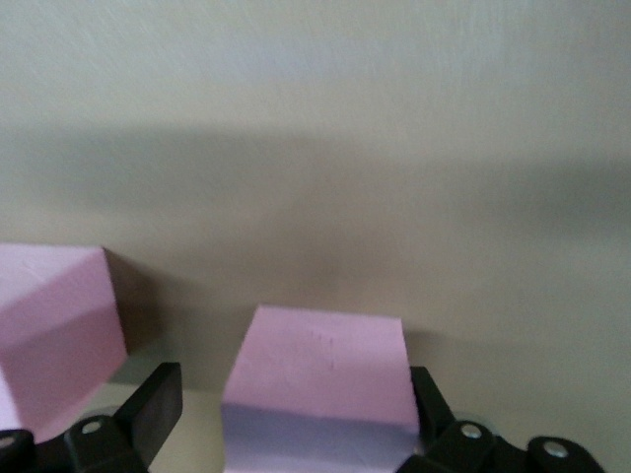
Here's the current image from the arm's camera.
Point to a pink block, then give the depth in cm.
[316, 379], 13.1 cm
